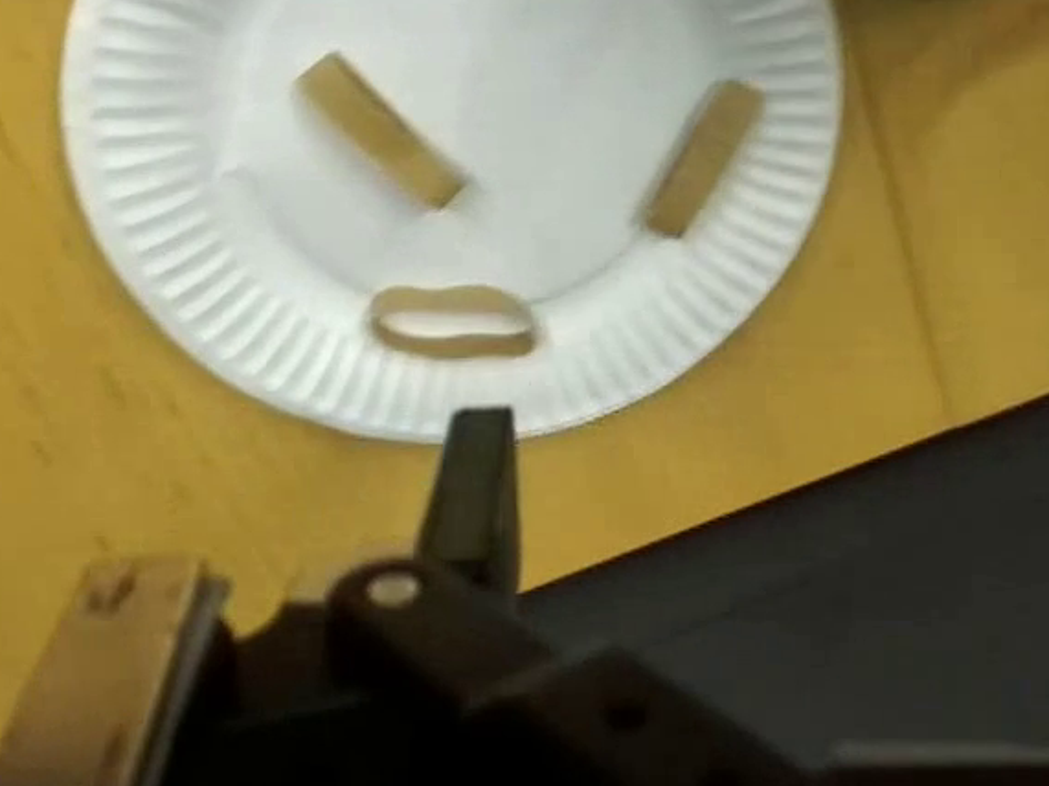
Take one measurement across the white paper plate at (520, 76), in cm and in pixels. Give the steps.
Physical span ≈ 22.4 cm
Opposite edges: (62, 109), (839, 54)
Apparent span = sqrt((839 - 62)^2 + (109 - 54)^2) = 779 px
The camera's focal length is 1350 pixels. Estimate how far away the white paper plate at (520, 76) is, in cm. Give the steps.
Distance from the camera = focal length * physical span / apparent span = 1350 * 22.4 / 779 = 38.8 cm
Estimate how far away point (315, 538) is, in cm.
48.1
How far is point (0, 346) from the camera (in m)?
0.420
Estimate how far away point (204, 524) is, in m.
0.469
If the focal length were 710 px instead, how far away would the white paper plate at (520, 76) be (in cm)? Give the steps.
Distance from the camera = focal length * physical span / apparent span = 710 * 22.4 / 779 = 20.4 cm
